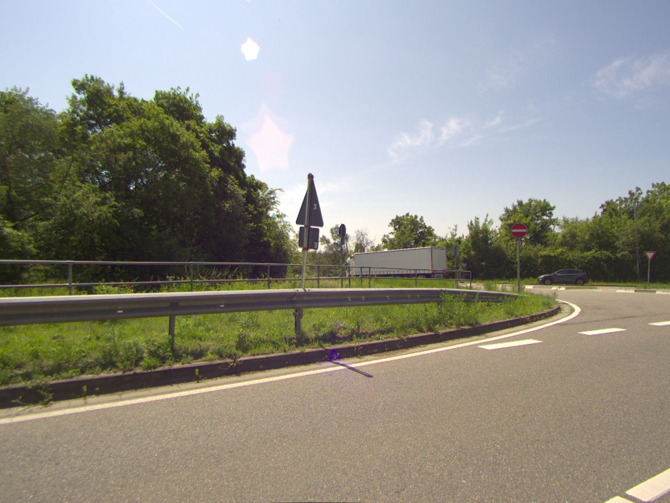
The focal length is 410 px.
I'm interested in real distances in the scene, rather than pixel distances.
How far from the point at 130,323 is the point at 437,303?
20.5ft

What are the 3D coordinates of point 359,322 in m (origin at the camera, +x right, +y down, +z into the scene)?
(0.43, 1.21, 7.35)

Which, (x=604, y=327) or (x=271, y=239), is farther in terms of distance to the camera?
(x=271, y=239)

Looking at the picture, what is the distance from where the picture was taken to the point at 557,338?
7.65 m

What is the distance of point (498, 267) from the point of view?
47530 mm

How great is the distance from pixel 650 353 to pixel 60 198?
59.3 feet

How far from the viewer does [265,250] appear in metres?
29.3

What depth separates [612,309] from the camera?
39.8 ft

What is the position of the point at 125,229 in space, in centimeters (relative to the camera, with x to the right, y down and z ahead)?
(-905, -94, 1749)

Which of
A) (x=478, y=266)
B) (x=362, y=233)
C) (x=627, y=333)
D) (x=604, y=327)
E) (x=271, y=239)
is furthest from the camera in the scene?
(x=362, y=233)

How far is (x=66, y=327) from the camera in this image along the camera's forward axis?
20.2ft

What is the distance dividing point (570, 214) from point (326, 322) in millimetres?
53716

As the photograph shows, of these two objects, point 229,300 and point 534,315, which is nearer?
point 229,300

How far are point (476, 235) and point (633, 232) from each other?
15216mm

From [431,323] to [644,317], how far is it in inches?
262

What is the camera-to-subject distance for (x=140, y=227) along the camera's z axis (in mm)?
20246

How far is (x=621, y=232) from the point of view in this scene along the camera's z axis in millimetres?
43857

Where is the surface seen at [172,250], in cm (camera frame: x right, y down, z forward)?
(-767, -2, 1913)

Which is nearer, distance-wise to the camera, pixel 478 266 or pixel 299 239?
pixel 299 239

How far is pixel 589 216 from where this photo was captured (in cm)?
4512

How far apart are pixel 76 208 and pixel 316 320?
1332 cm

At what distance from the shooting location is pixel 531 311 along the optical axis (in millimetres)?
10517

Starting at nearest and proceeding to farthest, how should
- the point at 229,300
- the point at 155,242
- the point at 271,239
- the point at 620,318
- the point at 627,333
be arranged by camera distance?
the point at 229,300 → the point at 627,333 → the point at 620,318 → the point at 155,242 → the point at 271,239
